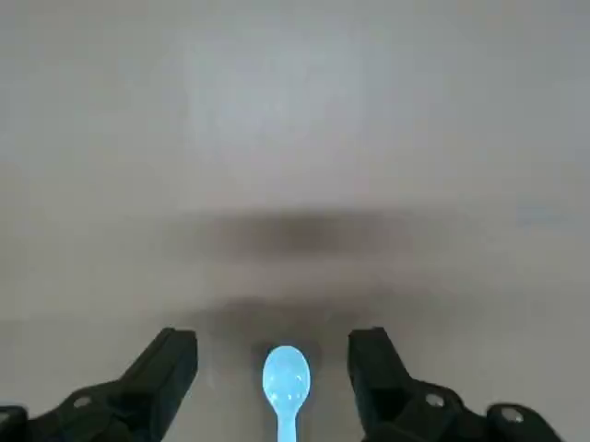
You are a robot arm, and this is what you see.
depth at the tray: not found
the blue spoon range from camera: 9.5 inches
